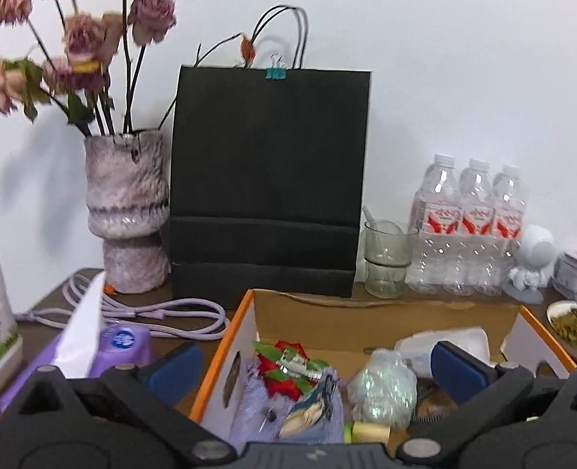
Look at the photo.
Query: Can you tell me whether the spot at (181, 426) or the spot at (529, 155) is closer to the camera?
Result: The spot at (181, 426)
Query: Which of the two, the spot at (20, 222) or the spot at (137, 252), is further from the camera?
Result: The spot at (20, 222)
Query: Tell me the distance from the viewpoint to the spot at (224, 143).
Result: 438 millimeters
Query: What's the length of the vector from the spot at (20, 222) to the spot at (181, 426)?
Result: 765 millimeters
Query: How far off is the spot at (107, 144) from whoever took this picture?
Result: 426 millimeters
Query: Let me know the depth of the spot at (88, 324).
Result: 246 millimeters
